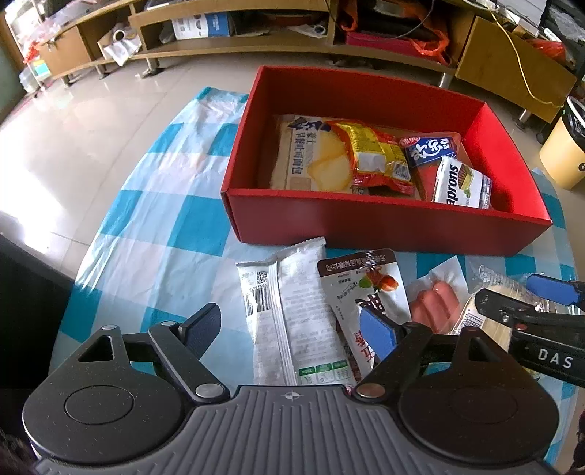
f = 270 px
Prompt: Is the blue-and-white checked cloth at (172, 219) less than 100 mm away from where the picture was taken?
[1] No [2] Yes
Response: [1]

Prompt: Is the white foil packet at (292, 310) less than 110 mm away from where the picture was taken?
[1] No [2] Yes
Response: [1]

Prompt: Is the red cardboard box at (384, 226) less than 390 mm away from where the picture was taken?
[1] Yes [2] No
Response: [1]

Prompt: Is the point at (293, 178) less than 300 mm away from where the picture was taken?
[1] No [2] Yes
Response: [2]

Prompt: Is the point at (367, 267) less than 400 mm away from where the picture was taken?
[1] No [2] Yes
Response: [2]

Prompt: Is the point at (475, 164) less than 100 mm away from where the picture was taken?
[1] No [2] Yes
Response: [1]

